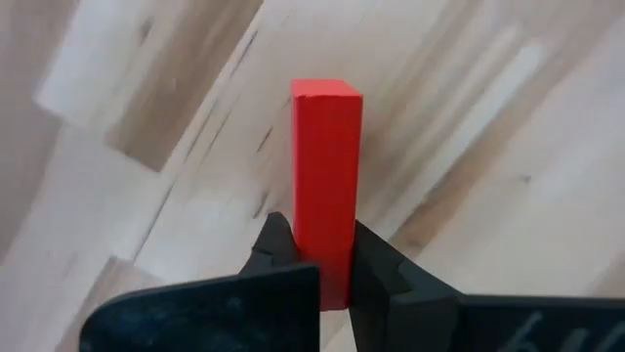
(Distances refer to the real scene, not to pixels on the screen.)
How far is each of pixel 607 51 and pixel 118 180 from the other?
18.2 centimetres

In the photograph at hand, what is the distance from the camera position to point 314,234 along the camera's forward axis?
79mm

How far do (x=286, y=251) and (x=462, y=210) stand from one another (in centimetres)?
9.0

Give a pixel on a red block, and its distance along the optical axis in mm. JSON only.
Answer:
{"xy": [325, 186], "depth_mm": 74}

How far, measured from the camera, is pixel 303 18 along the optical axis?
3.98 inches

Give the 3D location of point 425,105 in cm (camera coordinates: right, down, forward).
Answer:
(4.0, -2.7, 11.4)

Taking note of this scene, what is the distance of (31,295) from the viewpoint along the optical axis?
0.126 m

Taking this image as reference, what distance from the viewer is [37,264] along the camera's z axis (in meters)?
0.122

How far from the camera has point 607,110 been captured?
12.0cm

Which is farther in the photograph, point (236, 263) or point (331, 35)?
point (236, 263)

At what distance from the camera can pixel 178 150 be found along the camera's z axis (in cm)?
11.2

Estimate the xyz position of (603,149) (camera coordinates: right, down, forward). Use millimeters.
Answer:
(116, -12, 125)

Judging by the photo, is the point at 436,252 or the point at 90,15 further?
the point at 436,252

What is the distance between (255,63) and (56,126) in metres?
0.071

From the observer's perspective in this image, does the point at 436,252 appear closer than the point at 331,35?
No

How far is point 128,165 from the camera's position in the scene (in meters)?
0.112

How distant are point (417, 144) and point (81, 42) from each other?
0.117 m

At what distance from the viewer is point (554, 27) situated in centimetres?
10.8
